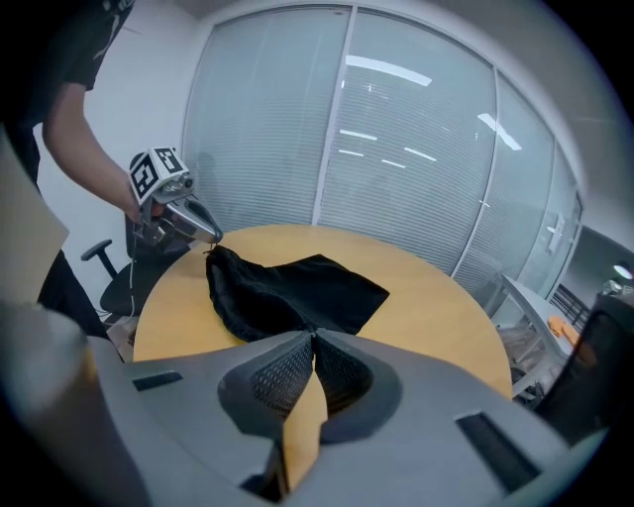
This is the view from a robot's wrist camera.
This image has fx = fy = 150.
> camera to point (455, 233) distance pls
78 centimetres.
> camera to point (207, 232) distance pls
21 centimetres.
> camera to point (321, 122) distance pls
65 centimetres.
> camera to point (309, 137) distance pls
69 centimetres.
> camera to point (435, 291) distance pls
41 centimetres.
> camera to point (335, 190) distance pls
80 centimetres.
